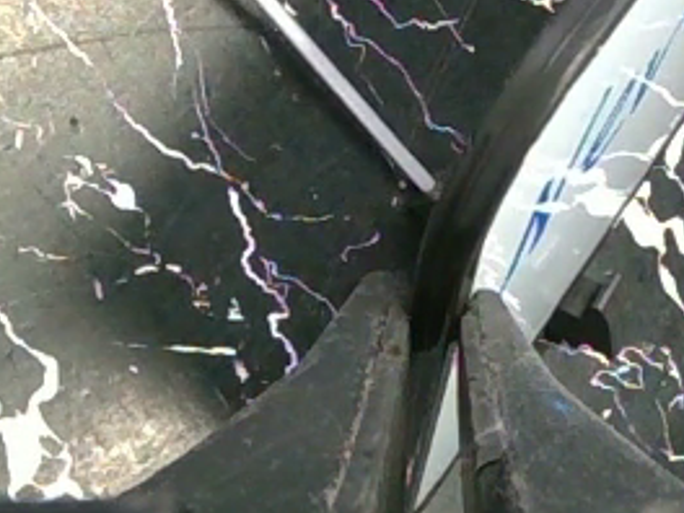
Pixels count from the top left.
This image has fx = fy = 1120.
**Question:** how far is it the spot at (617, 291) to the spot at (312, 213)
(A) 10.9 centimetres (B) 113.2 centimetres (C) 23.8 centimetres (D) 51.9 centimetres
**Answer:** (A)

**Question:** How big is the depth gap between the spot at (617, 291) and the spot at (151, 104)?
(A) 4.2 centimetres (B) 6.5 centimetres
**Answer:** (B)

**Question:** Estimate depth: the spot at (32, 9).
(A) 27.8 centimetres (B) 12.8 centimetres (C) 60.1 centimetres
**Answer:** (A)

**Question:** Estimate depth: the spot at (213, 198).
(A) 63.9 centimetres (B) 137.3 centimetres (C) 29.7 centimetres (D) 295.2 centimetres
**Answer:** (C)

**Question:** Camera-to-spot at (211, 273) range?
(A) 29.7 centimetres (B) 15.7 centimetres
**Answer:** (A)

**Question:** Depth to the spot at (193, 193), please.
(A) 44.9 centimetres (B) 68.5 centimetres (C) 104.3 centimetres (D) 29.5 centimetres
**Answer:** (D)

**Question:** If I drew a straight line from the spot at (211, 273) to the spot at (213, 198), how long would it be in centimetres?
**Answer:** 2.0 centimetres

